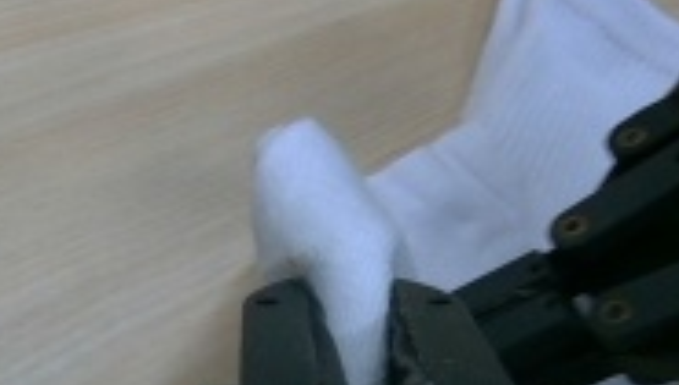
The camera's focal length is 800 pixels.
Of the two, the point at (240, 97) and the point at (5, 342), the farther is the point at (240, 97).
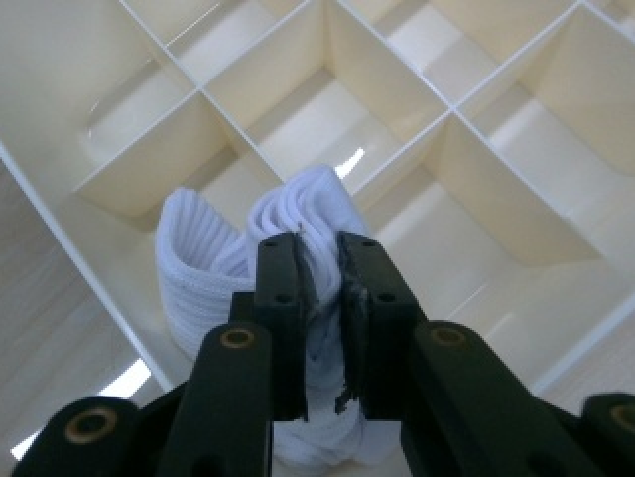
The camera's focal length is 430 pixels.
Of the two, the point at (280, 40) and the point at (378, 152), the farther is the point at (378, 152).
